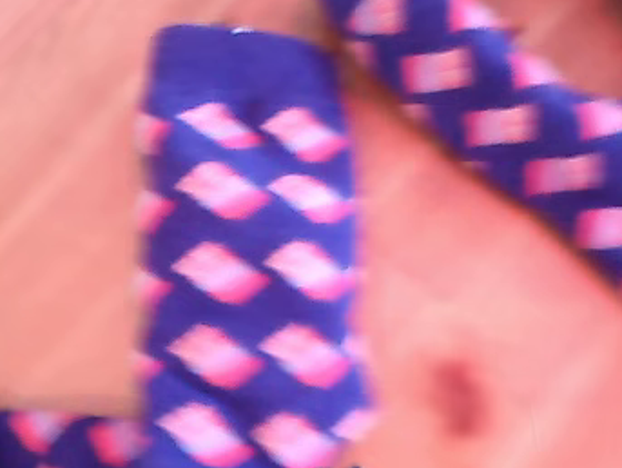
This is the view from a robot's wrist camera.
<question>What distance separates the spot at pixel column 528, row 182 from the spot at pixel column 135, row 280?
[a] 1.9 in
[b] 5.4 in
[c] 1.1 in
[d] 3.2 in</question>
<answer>b</answer>
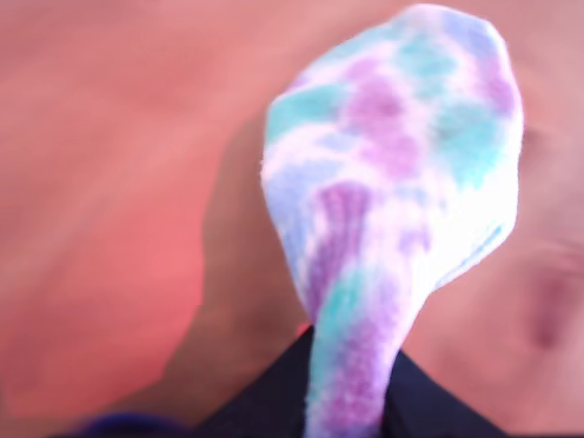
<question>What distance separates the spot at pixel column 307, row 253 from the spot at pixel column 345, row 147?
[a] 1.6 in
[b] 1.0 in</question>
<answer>b</answer>
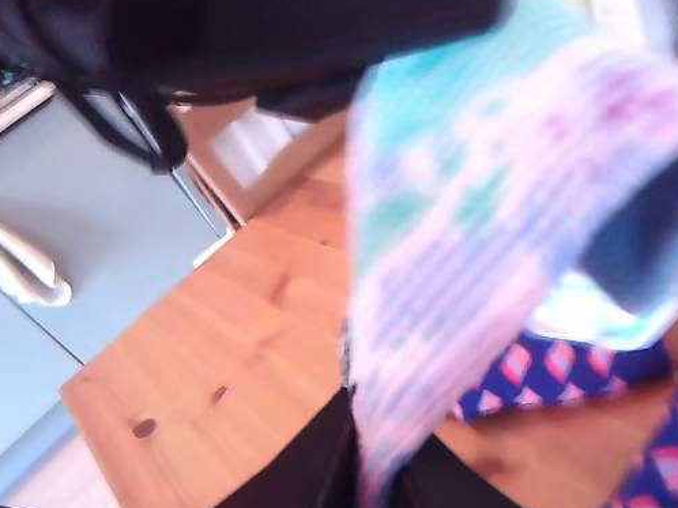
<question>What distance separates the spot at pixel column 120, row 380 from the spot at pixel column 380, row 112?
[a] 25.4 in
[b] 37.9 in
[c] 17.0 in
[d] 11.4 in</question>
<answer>a</answer>
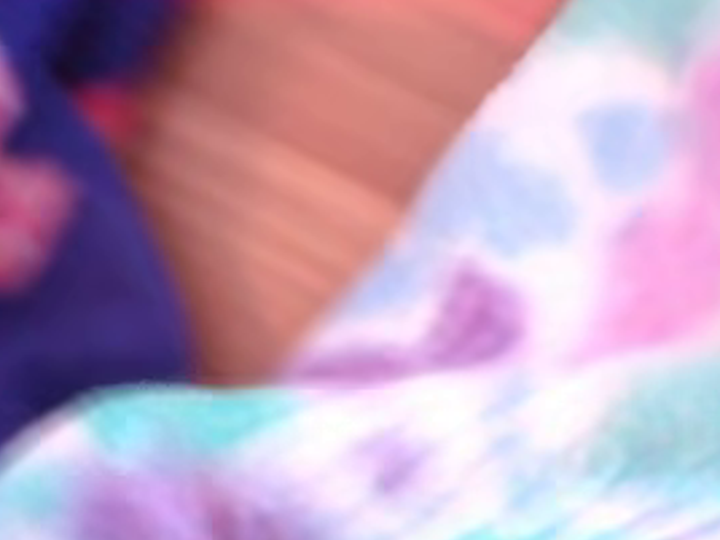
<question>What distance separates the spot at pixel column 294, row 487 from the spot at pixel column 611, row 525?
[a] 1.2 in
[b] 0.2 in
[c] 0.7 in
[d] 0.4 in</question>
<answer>a</answer>
